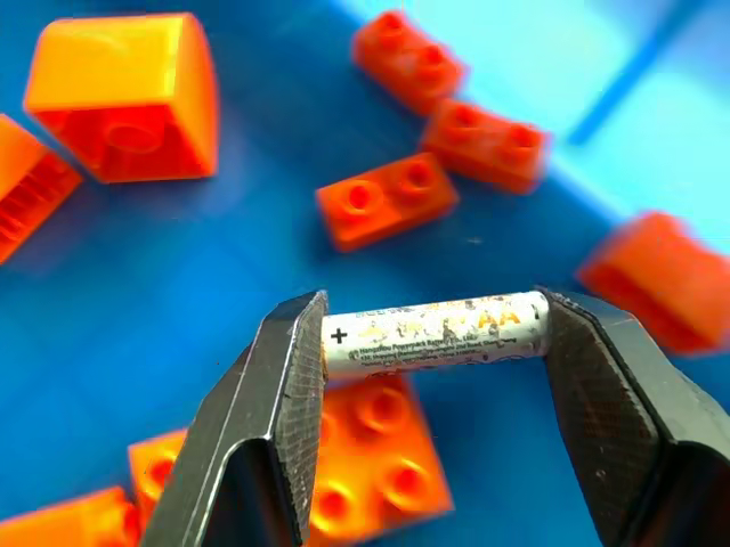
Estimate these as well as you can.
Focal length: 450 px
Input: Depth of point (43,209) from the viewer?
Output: 0.118 meters
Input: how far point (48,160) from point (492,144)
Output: 0.114 meters
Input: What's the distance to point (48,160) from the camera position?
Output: 0.113 meters
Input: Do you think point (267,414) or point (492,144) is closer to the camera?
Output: Point (267,414)
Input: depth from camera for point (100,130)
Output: 0.101 meters
